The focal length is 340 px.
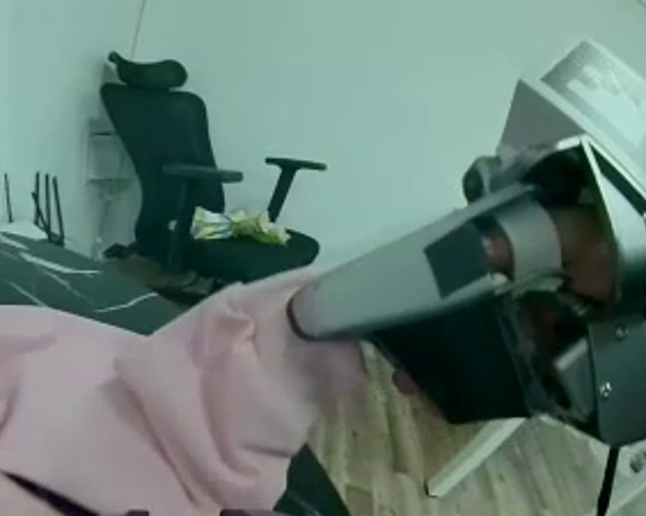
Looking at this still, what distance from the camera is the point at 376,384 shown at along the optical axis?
1548mm

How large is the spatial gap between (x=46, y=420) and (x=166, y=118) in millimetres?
1356

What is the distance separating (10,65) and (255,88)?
0.948 m

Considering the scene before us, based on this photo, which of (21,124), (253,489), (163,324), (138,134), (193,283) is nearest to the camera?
(253,489)

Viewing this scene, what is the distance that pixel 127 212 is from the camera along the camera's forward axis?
4.742 feet

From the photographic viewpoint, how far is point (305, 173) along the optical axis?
1.630 metres

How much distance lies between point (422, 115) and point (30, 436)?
1.745m

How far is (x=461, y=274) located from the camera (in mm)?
126

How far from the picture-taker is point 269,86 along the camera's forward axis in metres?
1.475

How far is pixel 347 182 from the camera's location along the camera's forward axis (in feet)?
5.474

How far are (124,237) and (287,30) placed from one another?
3.864 feet

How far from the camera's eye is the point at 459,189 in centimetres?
173.9

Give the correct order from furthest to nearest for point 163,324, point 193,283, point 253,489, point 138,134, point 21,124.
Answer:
point 193,283, point 138,134, point 21,124, point 163,324, point 253,489

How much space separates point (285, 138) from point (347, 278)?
5.024ft

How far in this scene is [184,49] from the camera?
1352 millimetres

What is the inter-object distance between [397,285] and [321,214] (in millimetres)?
1594

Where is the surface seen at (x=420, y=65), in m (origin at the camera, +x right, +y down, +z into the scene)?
(0.446, -0.806, 1.521)

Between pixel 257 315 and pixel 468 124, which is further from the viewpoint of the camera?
pixel 468 124

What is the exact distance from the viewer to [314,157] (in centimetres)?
160.8

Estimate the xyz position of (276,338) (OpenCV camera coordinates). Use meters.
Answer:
(-0.017, 0.031, 0.136)

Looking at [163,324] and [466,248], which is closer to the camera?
[466,248]

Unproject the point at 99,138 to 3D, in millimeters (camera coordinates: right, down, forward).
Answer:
(-835, -530, 1199)
